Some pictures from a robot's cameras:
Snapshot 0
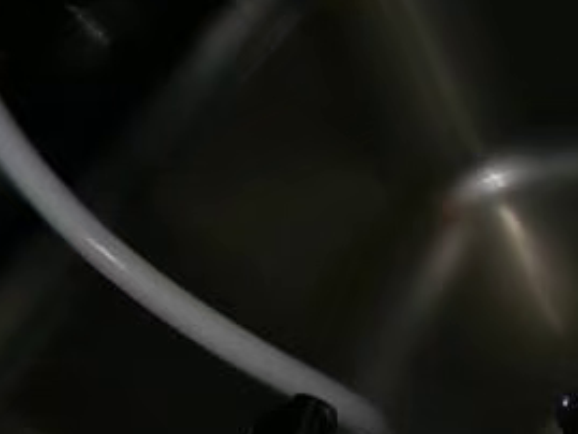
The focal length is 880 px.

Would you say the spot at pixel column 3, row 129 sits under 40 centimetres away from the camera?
Yes
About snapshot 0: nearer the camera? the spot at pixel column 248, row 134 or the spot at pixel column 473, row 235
It looks like the spot at pixel column 248, row 134 is nearer.
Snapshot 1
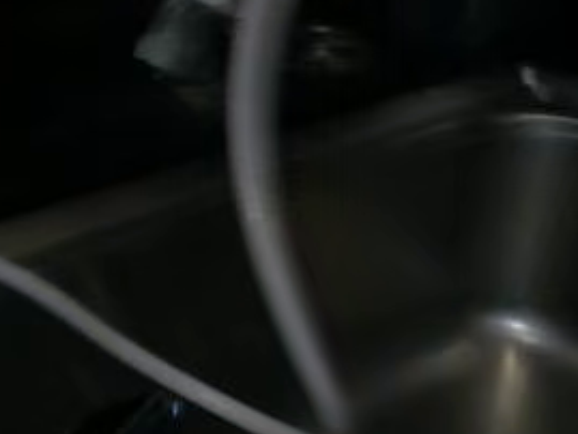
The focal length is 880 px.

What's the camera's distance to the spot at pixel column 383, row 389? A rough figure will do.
Its depth is about 65 centimetres.
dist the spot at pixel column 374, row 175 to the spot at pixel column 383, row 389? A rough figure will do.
17 centimetres or so.
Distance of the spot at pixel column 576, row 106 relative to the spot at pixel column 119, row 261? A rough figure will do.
Somewhere around 37 centimetres.
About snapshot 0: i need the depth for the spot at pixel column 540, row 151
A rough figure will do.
Roughly 57 centimetres.
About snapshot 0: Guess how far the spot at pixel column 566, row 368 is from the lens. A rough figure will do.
Roughly 48 centimetres.
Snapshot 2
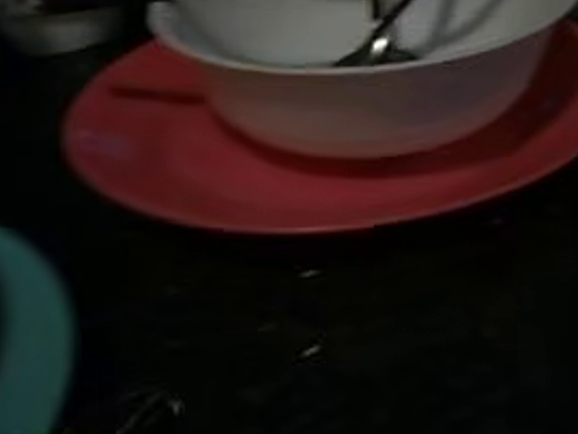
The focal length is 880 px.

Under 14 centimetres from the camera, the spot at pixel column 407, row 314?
No
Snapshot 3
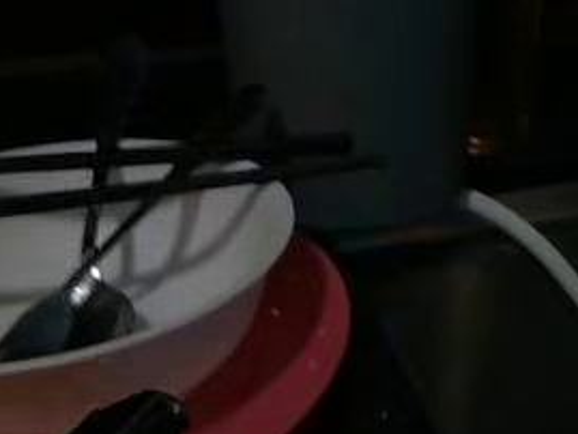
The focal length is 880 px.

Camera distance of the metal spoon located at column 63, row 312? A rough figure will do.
Estimated at 31 centimetres.
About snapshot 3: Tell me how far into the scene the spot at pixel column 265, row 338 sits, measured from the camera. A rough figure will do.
The spot at pixel column 265, row 338 sits about 31 centimetres away.
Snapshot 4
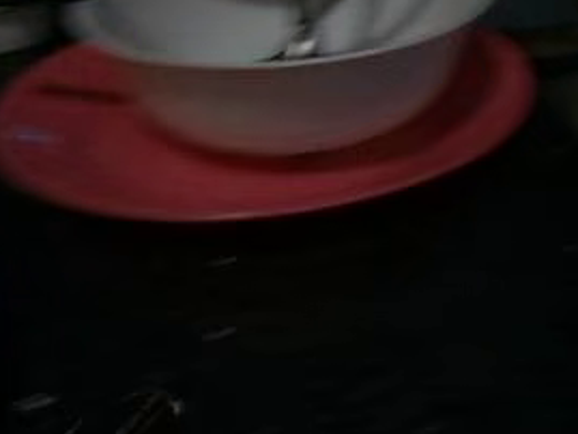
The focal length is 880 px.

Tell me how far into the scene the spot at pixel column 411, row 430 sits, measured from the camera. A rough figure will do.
22 centimetres from the camera.
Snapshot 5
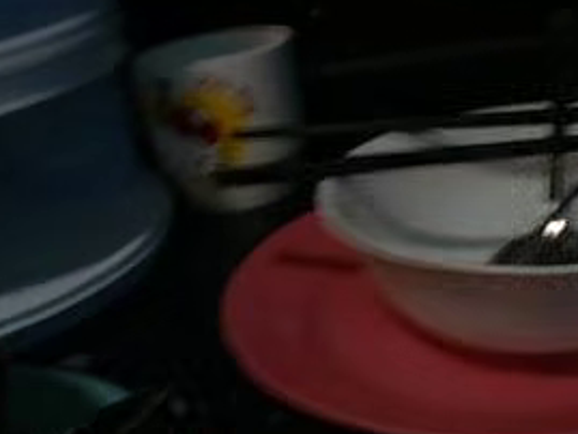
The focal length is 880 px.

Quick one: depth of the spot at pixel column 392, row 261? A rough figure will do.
About 27 centimetres from the camera.
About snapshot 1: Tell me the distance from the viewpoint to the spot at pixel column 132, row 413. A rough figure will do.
It's 10 centimetres away.
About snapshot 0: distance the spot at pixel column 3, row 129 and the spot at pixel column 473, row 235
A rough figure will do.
roughly 37 centimetres
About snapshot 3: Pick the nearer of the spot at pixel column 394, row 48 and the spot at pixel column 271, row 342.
Pretty sure it's the spot at pixel column 271, row 342.
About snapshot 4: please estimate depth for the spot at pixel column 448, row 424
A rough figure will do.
Roughly 22 centimetres.
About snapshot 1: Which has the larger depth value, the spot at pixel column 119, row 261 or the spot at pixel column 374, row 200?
The spot at pixel column 374, row 200 is more distant.
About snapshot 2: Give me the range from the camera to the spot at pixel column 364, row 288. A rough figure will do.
Looks like 27 centimetres.
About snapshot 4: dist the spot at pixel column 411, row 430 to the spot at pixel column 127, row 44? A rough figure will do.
Estimated: 21 centimetres.
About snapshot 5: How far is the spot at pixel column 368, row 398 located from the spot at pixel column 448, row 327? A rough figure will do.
Looks like 4 centimetres.
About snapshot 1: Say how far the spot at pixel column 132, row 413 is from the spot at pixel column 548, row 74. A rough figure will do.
64 centimetres
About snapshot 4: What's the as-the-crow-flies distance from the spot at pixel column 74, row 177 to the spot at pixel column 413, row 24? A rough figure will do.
I get 15 centimetres.
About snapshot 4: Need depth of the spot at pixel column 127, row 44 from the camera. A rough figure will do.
The camera is 37 centimetres from the spot at pixel column 127, row 44.
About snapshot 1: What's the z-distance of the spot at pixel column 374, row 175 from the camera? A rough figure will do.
It's about 60 centimetres away.
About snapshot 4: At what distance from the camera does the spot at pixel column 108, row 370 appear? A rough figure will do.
It's roughly 25 centimetres from the lens.
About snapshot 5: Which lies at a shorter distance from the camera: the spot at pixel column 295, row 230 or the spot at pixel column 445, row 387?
Closer: the spot at pixel column 445, row 387
